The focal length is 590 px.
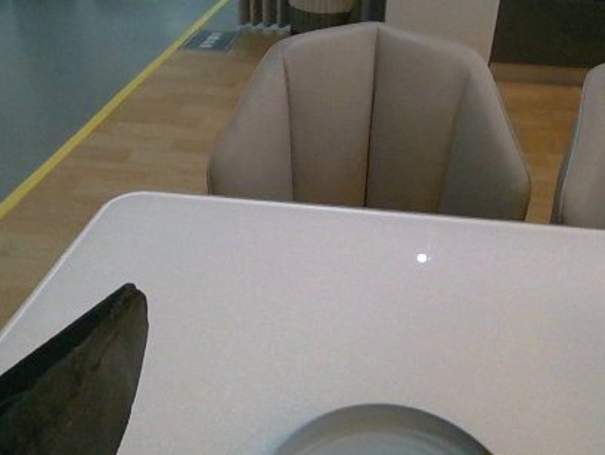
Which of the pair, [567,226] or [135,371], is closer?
[135,371]

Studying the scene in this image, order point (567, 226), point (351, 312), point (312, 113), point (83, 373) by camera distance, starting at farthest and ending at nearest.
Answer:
point (312, 113), point (567, 226), point (351, 312), point (83, 373)

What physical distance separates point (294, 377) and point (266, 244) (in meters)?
0.23

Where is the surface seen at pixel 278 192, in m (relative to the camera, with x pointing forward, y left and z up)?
(0.895, 0.036, 0.053)

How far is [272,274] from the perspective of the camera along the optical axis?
69.2 cm

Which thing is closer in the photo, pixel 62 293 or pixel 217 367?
pixel 217 367

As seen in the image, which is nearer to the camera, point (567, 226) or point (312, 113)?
point (567, 226)

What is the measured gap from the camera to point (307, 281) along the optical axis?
676 millimetres

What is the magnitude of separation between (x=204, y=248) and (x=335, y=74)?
320mm

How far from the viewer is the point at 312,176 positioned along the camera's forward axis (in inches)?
35.37

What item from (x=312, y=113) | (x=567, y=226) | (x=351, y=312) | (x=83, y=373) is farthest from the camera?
(x=312, y=113)

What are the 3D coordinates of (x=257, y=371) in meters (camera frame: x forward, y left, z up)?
(0.561, 0.041, -0.133)

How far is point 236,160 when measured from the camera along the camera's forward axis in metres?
0.85

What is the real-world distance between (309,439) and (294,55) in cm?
55.8

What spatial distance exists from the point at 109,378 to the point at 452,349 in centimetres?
53.0

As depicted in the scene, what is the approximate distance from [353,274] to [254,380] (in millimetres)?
193

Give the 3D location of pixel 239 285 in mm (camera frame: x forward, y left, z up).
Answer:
(672, 70, -64)

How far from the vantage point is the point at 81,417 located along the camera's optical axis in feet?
0.27

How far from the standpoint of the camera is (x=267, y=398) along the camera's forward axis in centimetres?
53.3

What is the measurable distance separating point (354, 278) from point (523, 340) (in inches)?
7.63

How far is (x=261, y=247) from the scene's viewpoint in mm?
744

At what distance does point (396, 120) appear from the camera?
2.832 feet

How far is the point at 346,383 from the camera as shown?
54.6 centimetres
